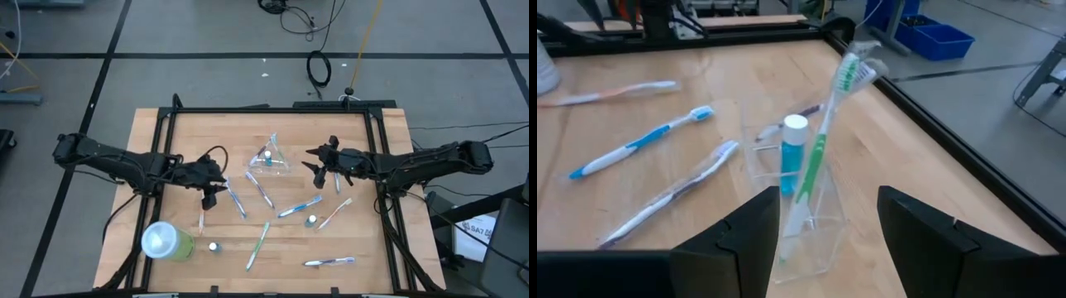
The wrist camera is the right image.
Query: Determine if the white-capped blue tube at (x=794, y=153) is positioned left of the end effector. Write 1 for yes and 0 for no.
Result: 1
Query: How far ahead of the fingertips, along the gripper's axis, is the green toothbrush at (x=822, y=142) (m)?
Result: 0.105 metres
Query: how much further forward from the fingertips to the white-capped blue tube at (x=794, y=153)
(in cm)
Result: 13.9 centimetres
